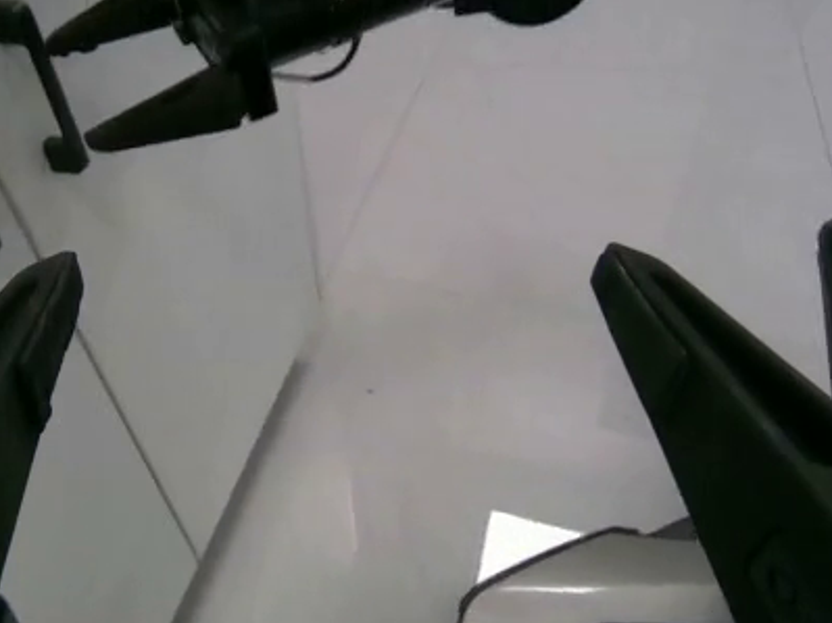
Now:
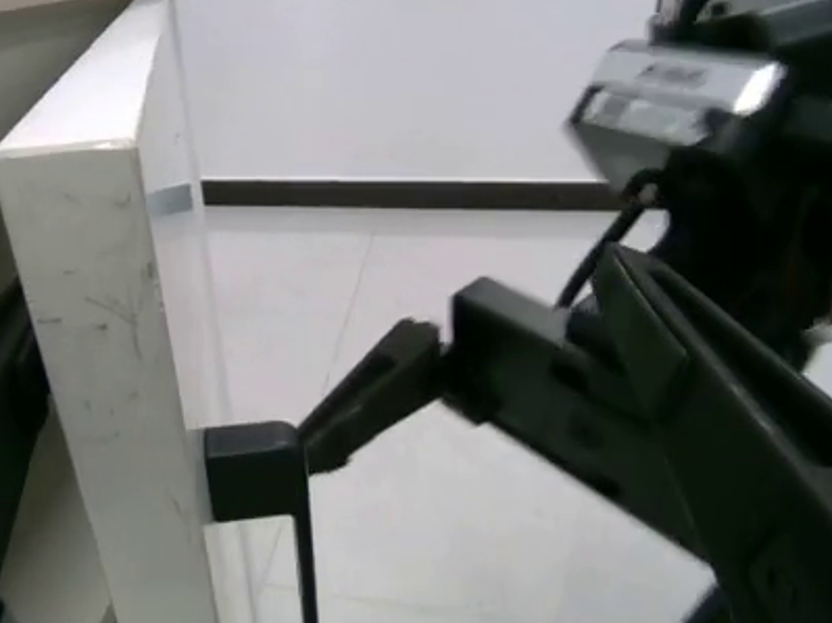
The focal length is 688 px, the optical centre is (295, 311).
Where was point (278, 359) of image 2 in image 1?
[387, 86]
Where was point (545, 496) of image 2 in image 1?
[611, 213]
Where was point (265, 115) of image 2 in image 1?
out of view
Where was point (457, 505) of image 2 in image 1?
[529, 214]
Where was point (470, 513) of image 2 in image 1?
[539, 221]
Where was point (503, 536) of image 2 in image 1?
[564, 240]
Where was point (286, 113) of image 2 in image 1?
out of view
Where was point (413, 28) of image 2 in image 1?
out of view
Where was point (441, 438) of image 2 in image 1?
[526, 160]
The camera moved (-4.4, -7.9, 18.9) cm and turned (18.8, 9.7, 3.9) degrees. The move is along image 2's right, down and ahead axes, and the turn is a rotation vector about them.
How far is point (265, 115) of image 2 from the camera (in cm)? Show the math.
In image 1: out of view, so can't triangulate
Depth by eye ≈ 169.6 cm
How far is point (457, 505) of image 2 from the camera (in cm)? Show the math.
In image 1: (529, 214)
Lens distortion: small
With the camera's turn undone = (529, 214) rotated by (-18.8, -9.7, -3.9) degrees = (406, 430)
Shift in y = 430 - 505 = -75 px
Pixels from centre = 430 - 311 = 119 px
Depth = (focal length × move down - pixels from centre × move ahead) / shift = (688 × (-7.9) - 119 × 18.9) / (-75) = (-5435.2 - 2249.1) / (-75) = -7684.3 / (-75) = 102.5 cm
